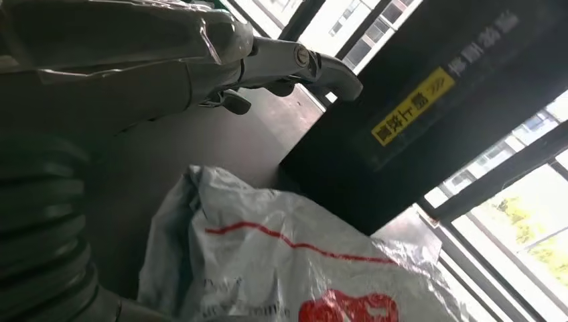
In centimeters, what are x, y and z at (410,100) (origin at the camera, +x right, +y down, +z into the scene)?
(12.9, -6.4, 29.4)

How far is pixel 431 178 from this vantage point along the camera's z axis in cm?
29.5

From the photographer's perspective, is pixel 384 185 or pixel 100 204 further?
pixel 384 185

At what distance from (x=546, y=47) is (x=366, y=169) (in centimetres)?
18.4

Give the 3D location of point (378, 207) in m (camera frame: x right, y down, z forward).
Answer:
(0.106, 0.050, 0.328)

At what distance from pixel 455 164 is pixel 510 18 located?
13.2 centimetres

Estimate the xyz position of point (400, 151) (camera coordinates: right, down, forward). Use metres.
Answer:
(0.123, -0.013, 0.306)

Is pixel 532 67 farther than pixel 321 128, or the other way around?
pixel 321 128

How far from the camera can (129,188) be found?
22.0 cm

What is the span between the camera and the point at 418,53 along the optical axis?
0.28 metres

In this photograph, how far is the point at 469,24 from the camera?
26.0 centimetres

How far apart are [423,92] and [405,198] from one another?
0.363ft

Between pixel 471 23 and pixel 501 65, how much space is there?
0.152ft

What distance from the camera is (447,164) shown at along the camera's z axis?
0.937 feet

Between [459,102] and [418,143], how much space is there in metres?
0.05

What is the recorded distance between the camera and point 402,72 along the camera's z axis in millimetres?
295

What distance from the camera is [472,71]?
0.864 feet

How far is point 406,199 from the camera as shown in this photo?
31.0 cm

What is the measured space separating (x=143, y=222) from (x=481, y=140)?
299 mm

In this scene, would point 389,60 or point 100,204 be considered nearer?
point 100,204

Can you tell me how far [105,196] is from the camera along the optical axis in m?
0.20
